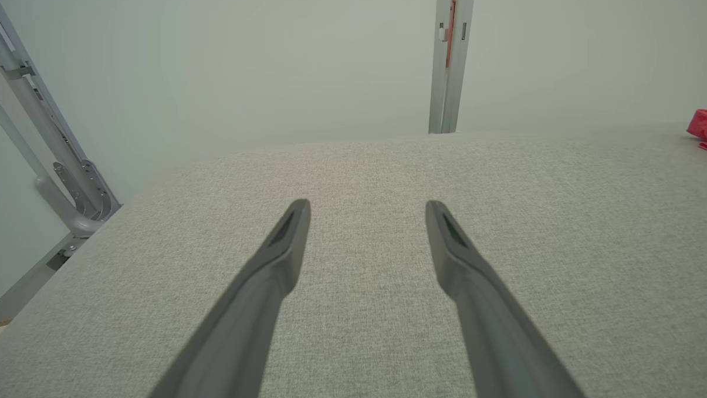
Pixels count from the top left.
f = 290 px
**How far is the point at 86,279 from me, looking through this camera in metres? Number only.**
0.264

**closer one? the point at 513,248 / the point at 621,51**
point at 513,248

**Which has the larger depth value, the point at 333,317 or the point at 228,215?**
point at 228,215

